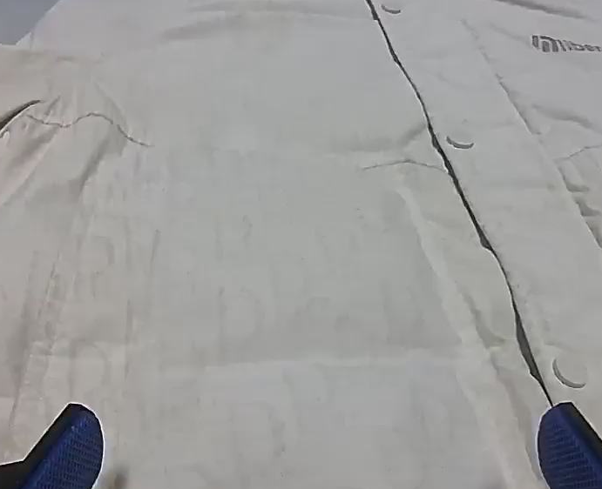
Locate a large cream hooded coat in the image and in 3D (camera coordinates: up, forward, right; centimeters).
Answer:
(323, 233), at (0.4, 21.2, 0.9)

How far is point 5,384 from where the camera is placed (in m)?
0.15

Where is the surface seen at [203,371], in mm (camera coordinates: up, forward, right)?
(-40, 163, -31)

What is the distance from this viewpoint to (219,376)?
0.16m

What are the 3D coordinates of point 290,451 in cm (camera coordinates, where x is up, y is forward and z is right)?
(-5.9, 14.4, -0.3)

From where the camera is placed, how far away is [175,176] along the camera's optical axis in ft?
0.77

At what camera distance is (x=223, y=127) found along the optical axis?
273 mm

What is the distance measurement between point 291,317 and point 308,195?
68mm

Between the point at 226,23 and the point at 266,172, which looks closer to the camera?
the point at 266,172

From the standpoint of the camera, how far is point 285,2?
1.182 ft

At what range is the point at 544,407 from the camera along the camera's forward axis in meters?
0.16

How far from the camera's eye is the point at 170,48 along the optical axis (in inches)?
12.42

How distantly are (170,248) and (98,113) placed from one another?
10.6 cm

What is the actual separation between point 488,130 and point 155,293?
0.657 feet

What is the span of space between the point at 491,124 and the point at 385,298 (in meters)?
0.15

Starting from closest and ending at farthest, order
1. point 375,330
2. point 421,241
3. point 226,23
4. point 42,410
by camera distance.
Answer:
point 42,410 < point 375,330 < point 421,241 < point 226,23

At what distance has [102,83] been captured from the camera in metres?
0.28

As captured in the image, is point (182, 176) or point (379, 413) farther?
point (182, 176)
